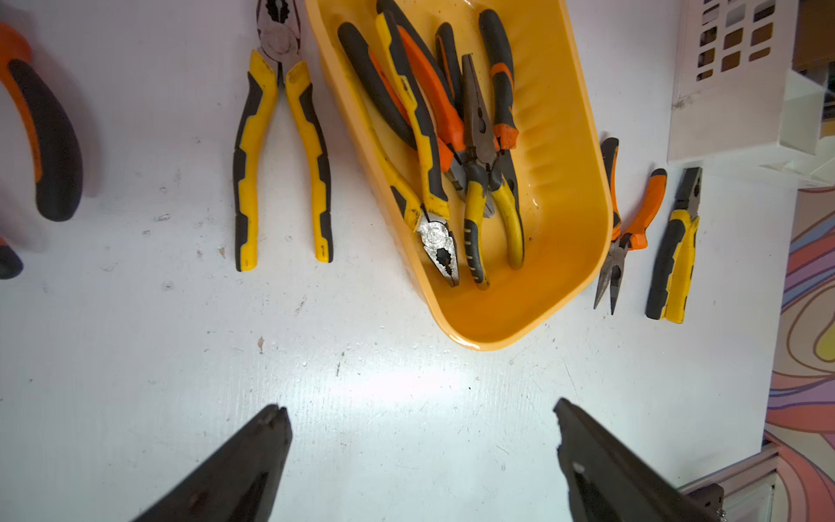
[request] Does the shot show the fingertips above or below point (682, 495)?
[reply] In the shot, the fingertips are above point (682, 495).
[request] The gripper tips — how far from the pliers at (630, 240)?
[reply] The fingertips are 12.4 inches from the pliers at (630, 240).
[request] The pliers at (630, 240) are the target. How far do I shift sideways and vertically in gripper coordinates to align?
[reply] The alignment correction needed for the pliers at (630, 240) in the tool frame is 8.8 inches to the right and 1.4 inches down.
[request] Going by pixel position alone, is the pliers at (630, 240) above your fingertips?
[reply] Yes.
